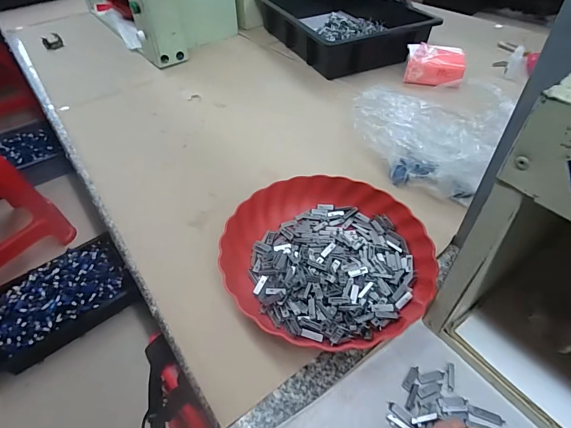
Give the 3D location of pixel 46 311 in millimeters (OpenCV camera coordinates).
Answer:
(-730, 296, 1058)

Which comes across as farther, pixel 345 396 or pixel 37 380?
pixel 37 380

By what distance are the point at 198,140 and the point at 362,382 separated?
48.4cm

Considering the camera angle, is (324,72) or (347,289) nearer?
(347,289)

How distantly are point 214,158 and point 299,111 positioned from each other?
20.9 centimetres

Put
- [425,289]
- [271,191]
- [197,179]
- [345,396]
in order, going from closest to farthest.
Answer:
1. [345,396]
2. [425,289]
3. [271,191]
4. [197,179]

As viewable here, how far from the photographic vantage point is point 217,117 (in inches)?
27.52

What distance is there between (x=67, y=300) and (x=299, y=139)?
3.033 ft

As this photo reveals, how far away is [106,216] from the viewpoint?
51.8 cm

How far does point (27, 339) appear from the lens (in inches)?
40.92

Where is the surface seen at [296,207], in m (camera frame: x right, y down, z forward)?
(0.015, -0.011, 0.508)

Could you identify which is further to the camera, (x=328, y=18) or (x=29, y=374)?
(x=29, y=374)

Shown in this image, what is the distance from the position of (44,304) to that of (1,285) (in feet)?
0.799

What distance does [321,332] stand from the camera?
1.235 feet

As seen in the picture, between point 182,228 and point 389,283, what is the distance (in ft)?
0.960

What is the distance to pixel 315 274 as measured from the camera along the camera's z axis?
0.422 m

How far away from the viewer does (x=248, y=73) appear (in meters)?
0.849

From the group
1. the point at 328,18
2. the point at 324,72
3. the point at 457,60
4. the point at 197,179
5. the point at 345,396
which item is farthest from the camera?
the point at 328,18

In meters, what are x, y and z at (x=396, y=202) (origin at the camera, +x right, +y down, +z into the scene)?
(0.146, -0.016, 0.464)

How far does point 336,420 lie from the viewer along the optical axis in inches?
13.29

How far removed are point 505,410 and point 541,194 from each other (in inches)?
8.99

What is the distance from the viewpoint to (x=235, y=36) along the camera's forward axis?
3.334 feet

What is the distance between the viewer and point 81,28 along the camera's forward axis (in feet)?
3.440
